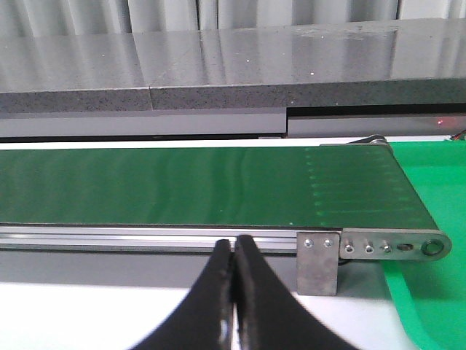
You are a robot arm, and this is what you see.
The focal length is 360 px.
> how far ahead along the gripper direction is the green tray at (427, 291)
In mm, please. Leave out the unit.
156
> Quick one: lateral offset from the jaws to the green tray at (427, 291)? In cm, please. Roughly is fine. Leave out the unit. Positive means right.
16
